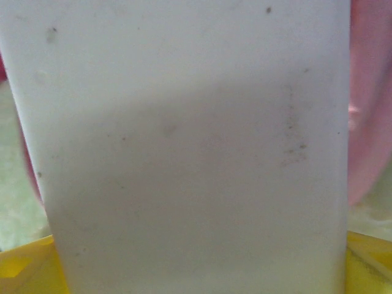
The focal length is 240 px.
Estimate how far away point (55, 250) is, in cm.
7.3
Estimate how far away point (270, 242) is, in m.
0.068
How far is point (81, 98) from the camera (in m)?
0.060
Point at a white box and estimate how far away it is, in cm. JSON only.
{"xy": [196, 147], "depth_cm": 6.2}
